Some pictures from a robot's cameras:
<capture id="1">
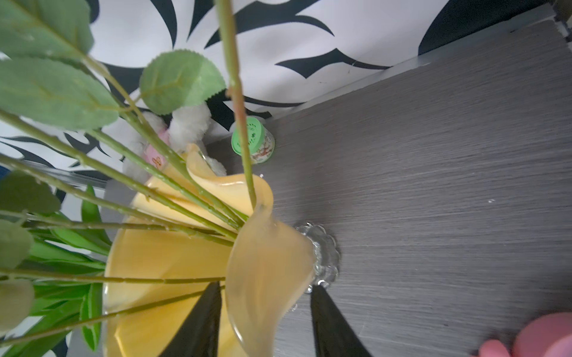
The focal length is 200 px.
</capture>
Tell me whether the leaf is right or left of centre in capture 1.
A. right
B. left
B
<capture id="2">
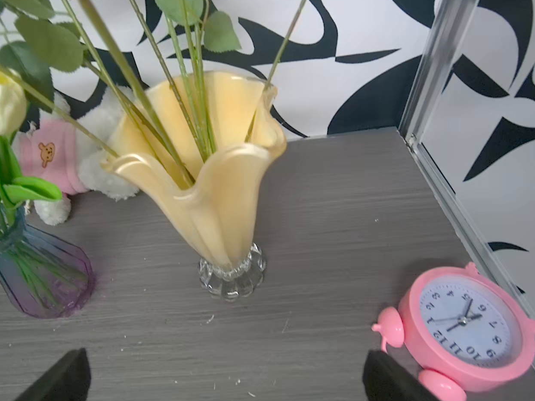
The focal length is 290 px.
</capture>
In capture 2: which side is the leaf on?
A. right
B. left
B
